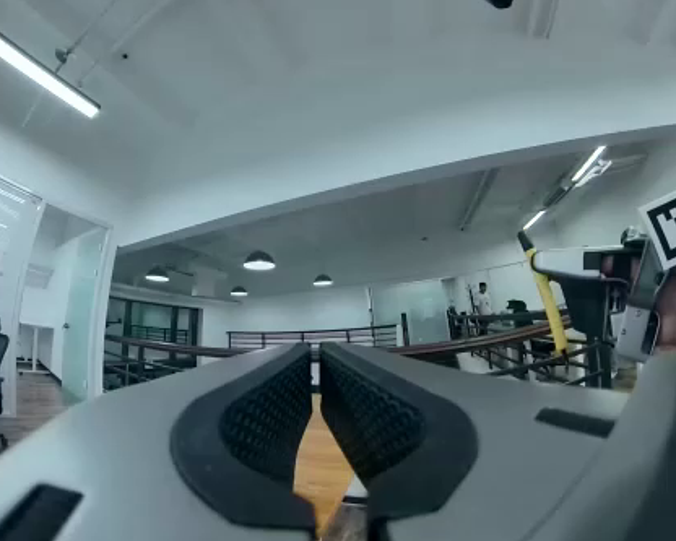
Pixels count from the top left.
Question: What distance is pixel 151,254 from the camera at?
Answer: 549.3 cm

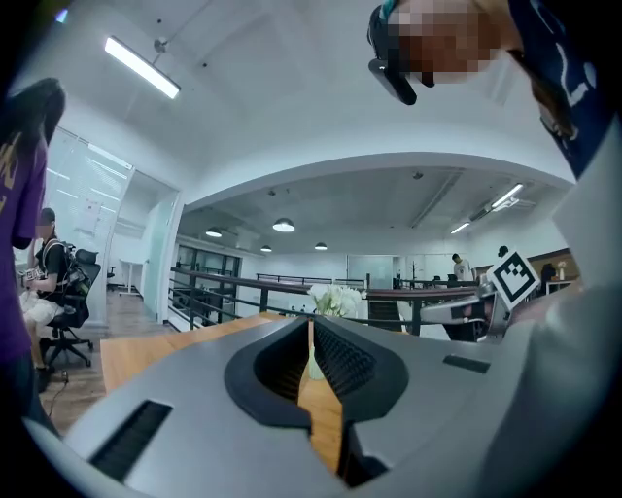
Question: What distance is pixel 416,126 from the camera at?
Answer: 104.8 cm

